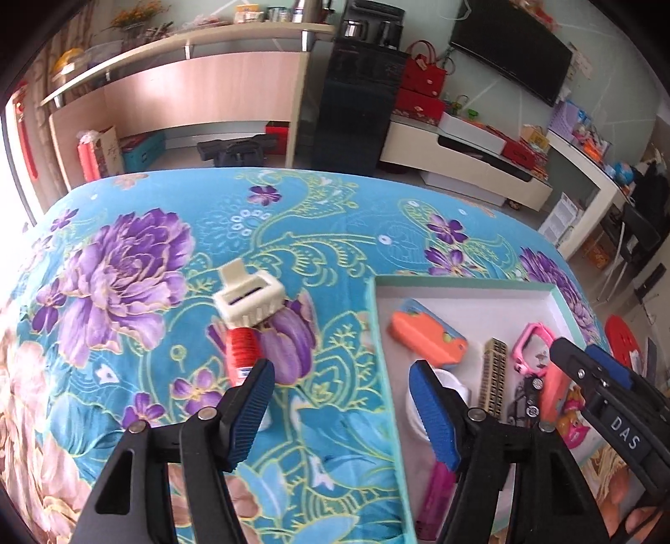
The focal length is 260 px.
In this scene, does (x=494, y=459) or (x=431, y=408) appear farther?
(x=431, y=408)

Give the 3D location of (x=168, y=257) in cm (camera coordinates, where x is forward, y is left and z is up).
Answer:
(22.1, 17.7, 3.9)

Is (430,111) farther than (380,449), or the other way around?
(430,111)

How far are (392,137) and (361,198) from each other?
999 mm

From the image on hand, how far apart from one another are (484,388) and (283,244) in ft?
0.780

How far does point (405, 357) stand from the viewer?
0.676 ft

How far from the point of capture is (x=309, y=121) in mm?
1156

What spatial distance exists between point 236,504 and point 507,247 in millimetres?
454

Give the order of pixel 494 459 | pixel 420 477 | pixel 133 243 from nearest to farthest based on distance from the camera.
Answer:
pixel 494 459 → pixel 420 477 → pixel 133 243

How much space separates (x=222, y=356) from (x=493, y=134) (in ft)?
5.367

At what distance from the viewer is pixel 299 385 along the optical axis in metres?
0.181

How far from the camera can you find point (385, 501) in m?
0.133

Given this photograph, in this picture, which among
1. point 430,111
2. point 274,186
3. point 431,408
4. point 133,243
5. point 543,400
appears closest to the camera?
point 431,408

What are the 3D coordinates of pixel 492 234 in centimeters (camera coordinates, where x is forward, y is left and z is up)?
(34.8, -24.2, 9.6)

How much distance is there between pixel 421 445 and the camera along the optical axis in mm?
162

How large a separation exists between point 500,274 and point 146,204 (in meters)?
0.493

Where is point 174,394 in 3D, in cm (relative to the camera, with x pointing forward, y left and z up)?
(15.2, 12.3, -7.4)

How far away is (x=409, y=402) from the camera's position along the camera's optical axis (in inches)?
6.67

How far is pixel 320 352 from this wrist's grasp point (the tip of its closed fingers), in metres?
0.073

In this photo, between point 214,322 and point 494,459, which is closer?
point 494,459

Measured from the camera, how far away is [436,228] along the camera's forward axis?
1.060 ft

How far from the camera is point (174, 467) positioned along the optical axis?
119 millimetres

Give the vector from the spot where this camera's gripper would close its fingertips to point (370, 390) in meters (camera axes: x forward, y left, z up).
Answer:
(0.057, -0.024, -0.039)

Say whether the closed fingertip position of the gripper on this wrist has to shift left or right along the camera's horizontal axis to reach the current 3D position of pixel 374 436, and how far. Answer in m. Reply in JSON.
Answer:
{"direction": "right", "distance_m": 0.026}

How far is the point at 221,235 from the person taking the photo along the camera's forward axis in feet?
0.813

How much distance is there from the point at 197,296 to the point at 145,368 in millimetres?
80

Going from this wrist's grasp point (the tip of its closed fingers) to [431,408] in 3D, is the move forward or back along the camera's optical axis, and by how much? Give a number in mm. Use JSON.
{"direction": "back", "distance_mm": 44}
